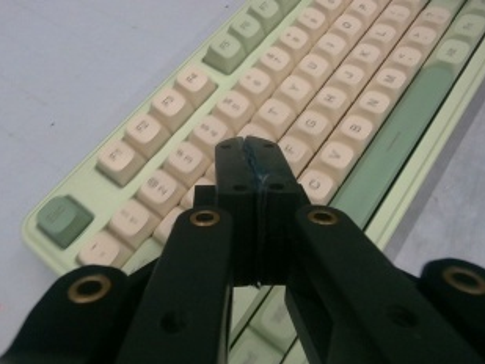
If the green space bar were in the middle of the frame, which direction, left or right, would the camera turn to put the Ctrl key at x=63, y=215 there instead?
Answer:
left
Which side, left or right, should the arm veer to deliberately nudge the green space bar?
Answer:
right
